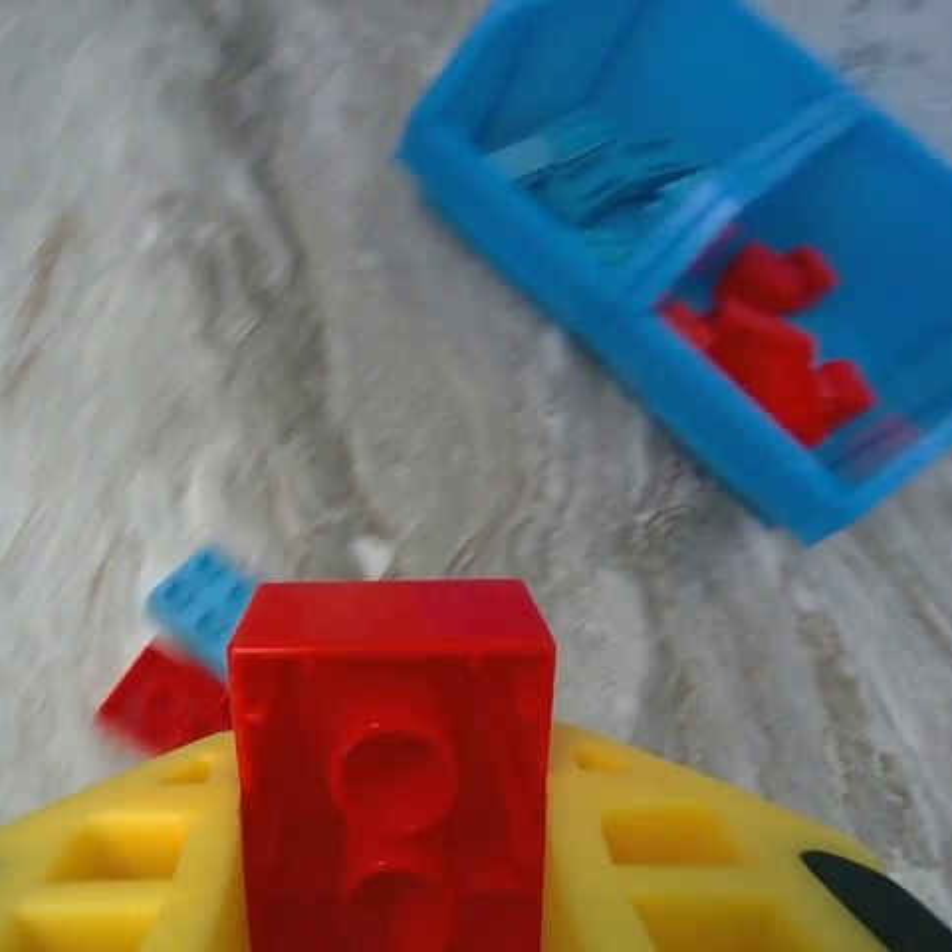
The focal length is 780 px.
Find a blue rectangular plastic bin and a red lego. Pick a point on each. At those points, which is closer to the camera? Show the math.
Blue rectangular plastic bin: at (804, 149), depth ≈ 40.6 cm
Red lego: at (393, 699), depth ≈ 7.0 cm
Compare the depths: 7.0 < 40.6
Answer: red lego
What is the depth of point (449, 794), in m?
0.070
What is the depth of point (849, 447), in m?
0.424
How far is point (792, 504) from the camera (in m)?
0.379
